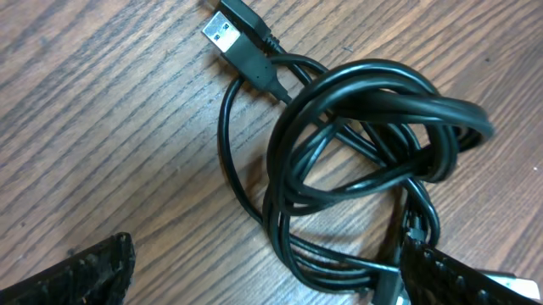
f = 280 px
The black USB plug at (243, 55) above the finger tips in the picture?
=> Yes.
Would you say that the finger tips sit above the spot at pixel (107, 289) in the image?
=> Yes.
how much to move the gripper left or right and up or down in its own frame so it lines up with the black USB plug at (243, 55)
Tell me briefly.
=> Move the gripper 0.012m to the left and 0.057m up.
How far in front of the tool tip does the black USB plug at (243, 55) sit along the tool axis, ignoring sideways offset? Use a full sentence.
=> The approach depth from the fingertips to the black USB plug at (243, 55) is about 0.061m.
